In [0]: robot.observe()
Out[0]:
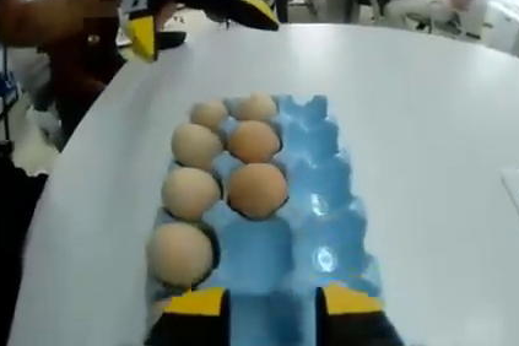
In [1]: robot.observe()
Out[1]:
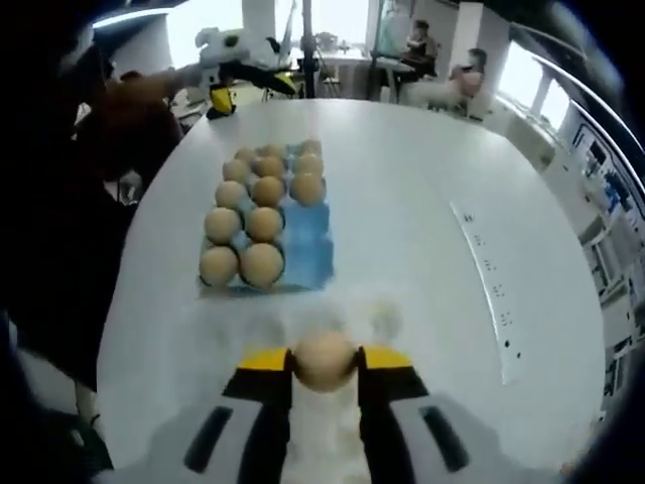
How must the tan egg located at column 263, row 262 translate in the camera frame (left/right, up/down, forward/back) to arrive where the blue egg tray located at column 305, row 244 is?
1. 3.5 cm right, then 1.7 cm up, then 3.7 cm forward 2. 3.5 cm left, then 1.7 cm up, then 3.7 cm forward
1

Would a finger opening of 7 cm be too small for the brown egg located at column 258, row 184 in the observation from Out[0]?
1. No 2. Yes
1

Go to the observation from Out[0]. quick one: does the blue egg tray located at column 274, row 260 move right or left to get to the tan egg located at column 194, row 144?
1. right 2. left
2

